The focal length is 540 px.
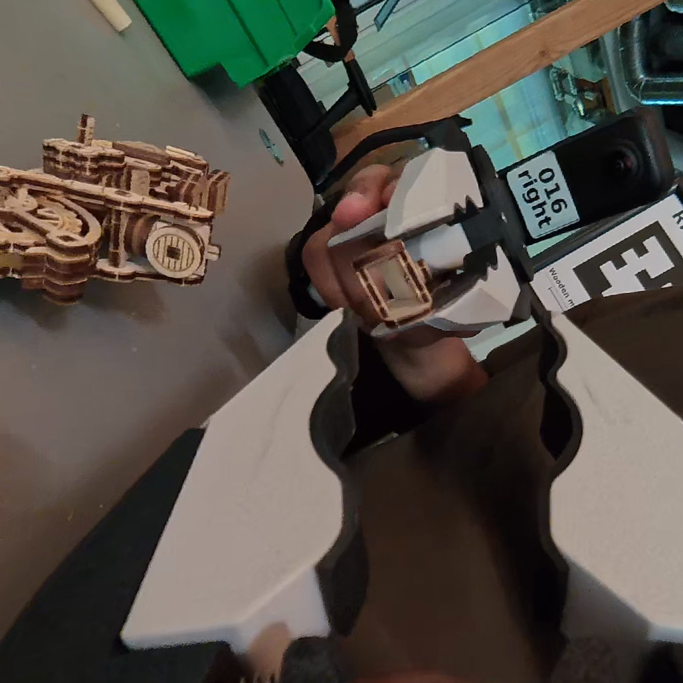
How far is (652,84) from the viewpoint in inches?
127.96

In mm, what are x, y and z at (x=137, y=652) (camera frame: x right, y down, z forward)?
(-22, 35, 65)

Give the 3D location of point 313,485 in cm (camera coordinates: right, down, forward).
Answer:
(-0.4, 2.2, 8.3)

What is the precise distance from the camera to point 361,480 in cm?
32.4

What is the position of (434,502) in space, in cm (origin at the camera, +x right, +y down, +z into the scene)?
(5.2, 8.8, 28.5)

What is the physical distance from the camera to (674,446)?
79 millimetres

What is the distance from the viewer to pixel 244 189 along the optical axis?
381 mm

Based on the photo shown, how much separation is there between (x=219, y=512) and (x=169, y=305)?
160 millimetres

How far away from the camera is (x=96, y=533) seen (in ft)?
0.27

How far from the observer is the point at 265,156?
0.47 meters

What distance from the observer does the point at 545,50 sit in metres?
2.49

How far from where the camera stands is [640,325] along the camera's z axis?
32.3cm

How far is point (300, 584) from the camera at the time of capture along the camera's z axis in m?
0.07

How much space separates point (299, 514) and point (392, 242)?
98 mm

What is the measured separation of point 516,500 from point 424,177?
17.2cm
